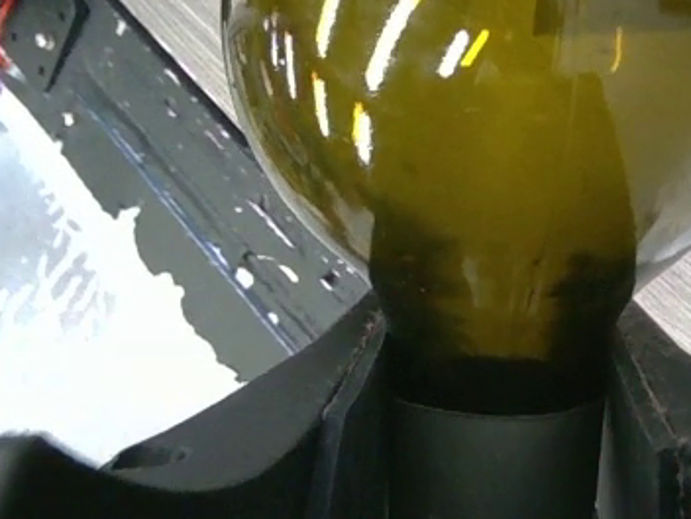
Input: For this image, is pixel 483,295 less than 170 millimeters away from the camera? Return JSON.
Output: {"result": true}
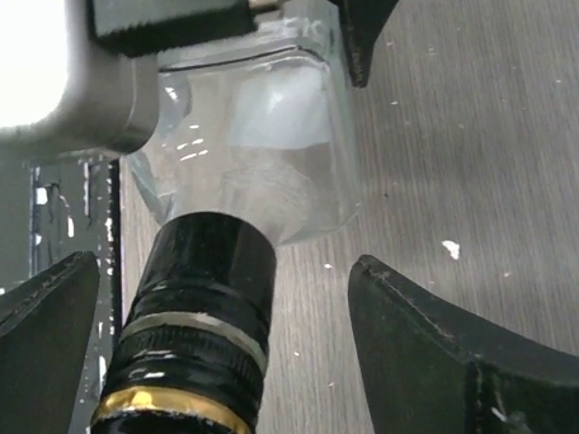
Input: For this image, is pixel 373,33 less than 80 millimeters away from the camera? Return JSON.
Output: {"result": false}
